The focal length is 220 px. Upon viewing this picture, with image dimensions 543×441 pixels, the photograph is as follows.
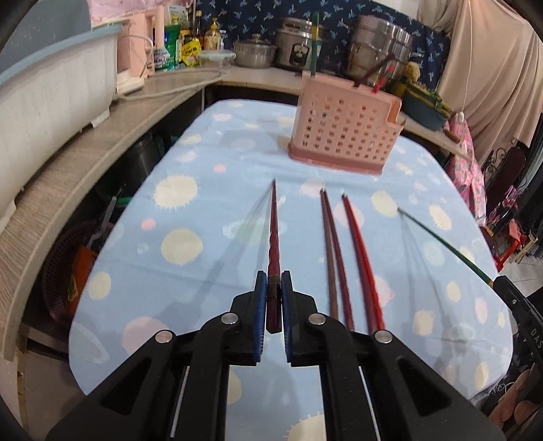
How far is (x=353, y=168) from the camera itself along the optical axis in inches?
14.17

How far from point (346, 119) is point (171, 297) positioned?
33.3 centimetres

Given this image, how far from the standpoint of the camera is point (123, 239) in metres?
0.213

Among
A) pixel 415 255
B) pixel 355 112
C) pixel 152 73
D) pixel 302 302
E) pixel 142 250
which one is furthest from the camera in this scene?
pixel 152 73

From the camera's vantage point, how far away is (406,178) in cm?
38.2

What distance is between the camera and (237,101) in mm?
530

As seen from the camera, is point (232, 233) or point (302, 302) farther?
point (232, 233)

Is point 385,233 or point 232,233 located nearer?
point 232,233

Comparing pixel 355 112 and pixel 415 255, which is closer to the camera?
pixel 415 255

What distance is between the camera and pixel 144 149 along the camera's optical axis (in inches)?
18.32

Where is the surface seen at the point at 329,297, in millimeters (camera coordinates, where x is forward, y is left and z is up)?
(206, -60, -79)

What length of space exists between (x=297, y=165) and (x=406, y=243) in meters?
0.211

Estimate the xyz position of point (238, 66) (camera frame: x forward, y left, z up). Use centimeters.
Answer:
(73.7, 14.2, 65.1)

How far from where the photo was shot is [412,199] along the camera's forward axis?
336 mm

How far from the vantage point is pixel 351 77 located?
720 mm

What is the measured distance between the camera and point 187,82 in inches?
17.04

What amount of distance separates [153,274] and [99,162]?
0.164 meters

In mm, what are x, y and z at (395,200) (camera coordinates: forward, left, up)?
(325, -212, 34)

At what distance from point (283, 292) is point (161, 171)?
0.928ft

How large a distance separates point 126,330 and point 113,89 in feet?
1.262

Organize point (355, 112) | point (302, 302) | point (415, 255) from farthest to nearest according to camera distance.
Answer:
point (355, 112), point (415, 255), point (302, 302)

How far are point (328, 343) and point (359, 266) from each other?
0.191 m

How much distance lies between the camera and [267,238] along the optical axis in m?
0.244
